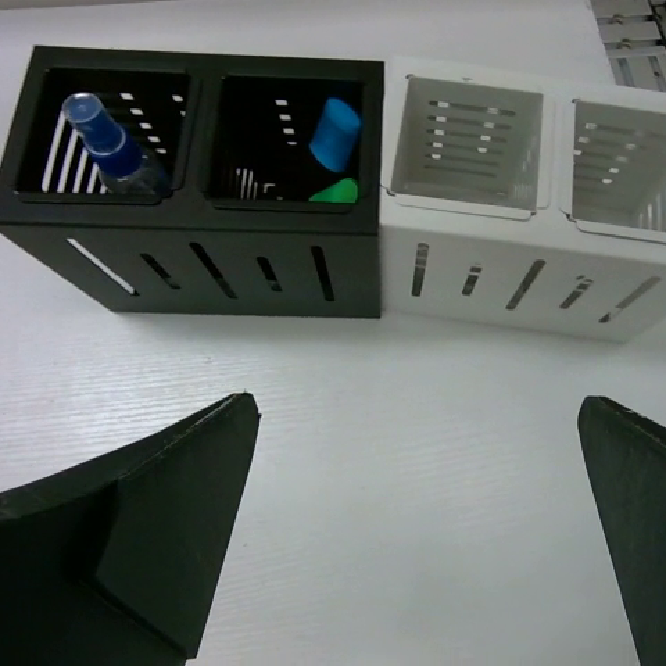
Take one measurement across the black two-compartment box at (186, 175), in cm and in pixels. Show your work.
True size ≈ 15.9 cm
Endpoints: (181, 311), (192, 55)
Size in the image = √((192 − 181)² + (311 − 55)²) = 256 px
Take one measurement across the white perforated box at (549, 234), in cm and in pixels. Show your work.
True size ≈ 15.5 cm
Endpoints: (536, 328), (571, 82)
Size in the image = √((571 − 536)² + (328 − 82)²) = 248 px
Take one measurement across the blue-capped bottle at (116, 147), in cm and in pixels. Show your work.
True size ≈ 2.3 cm
Endpoints: (98, 166), (129, 135)
Size in the image = √((129 − 98)² + (166 − 135)²) = 44 px
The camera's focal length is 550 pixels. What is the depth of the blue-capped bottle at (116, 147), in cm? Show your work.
Distance = focal length × true size / size in the image = 550 × 2.3 / 44 = 28.8 cm
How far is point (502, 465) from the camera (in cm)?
36.1
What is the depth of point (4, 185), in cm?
26.1
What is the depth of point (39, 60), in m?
0.28
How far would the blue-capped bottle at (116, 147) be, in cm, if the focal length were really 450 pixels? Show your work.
Distance = focal length × true size / size in the image = 450 × 2.3 / 44 = 23.5 cm
